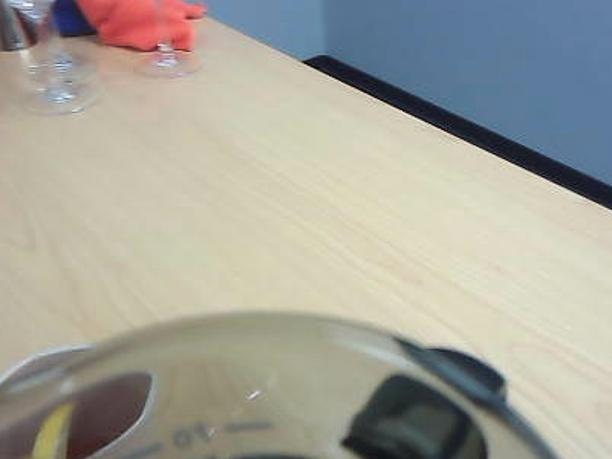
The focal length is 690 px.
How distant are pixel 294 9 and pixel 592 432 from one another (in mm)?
2261

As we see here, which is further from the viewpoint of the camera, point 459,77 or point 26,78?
point 459,77

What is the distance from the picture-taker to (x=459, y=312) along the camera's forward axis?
473 millimetres

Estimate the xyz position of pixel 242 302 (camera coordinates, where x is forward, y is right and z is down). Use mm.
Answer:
(490, -44, 51)

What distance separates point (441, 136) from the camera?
67.5 centimetres

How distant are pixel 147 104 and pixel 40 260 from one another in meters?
0.263

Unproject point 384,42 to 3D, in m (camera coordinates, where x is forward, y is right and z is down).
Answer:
(2.290, 0.258, -0.609)

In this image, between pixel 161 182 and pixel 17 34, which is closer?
pixel 161 182

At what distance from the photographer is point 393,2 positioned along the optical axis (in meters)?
2.175

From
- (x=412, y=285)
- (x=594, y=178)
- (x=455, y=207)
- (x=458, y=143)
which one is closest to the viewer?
(x=412, y=285)

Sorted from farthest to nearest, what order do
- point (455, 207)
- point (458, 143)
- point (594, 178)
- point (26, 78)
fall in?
point (594, 178) > point (26, 78) > point (458, 143) > point (455, 207)

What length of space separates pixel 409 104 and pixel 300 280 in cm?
187.9

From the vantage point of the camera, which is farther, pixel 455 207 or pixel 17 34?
pixel 17 34

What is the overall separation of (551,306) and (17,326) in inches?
14.27

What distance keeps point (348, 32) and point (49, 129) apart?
1864 millimetres

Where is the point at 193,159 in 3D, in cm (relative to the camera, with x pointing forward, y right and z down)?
(65.3, -10.2, -6.3)

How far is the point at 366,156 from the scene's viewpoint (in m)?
0.649

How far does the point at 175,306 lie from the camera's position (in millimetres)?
489

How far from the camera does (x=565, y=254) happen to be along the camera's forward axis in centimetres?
52.1

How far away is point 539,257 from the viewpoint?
0.518m

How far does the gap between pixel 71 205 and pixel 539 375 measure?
397mm

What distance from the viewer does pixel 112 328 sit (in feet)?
1.551

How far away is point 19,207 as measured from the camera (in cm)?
59.7
